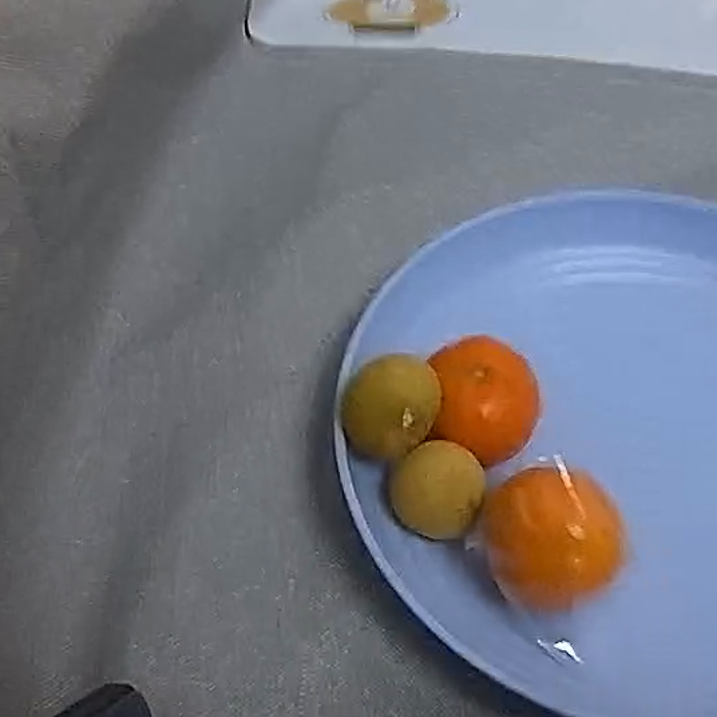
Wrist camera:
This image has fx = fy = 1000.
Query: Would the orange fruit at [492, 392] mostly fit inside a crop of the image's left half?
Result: no
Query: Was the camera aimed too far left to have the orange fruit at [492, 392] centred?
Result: yes
